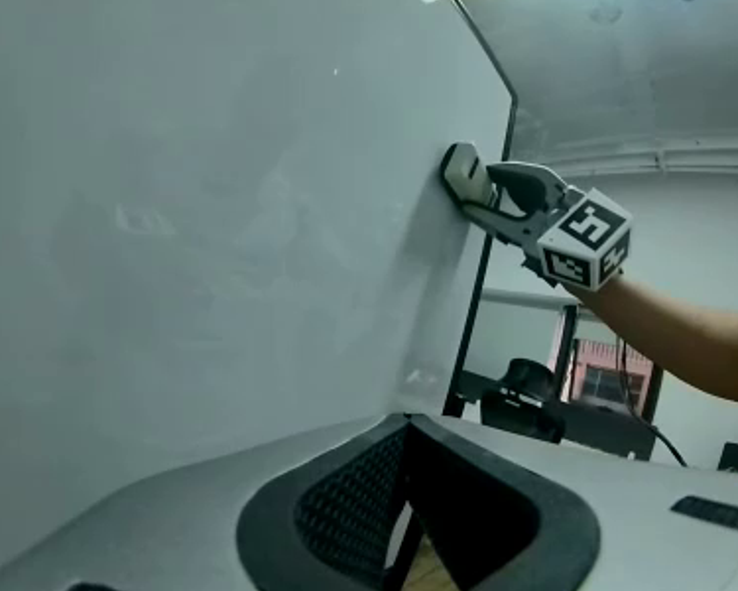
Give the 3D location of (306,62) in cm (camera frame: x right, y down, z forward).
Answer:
(-5.8, -19.4, 20.6)

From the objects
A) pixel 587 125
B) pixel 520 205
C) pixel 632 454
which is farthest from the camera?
pixel 587 125

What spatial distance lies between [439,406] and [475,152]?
34.8 cm

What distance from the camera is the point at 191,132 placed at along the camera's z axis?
168 mm

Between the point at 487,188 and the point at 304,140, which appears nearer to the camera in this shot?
the point at 304,140

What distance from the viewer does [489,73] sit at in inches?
15.25

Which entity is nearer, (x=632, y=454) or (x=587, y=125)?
(x=632, y=454)

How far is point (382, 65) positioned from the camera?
256mm

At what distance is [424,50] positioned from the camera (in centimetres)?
28.8

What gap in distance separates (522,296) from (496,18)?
205.8cm

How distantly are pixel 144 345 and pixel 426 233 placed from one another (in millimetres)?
289

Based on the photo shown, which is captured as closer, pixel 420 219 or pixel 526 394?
pixel 420 219

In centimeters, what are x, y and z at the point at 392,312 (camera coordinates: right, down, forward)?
(2.5, 1.8, 32.0)

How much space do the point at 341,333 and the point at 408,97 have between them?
0.869ft

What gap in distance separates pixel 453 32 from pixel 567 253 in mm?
352

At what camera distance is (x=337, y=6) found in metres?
0.208

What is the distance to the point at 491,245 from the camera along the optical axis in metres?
0.448

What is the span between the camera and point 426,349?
1.212ft

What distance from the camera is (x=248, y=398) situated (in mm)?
226

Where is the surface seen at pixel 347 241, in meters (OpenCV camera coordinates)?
(-0.020, -0.049, 0.267)

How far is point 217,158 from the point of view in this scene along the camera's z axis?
0.183 meters

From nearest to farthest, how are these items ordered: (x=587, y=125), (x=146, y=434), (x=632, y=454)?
(x=146, y=434) → (x=632, y=454) → (x=587, y=125)

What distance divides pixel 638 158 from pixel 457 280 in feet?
7.235
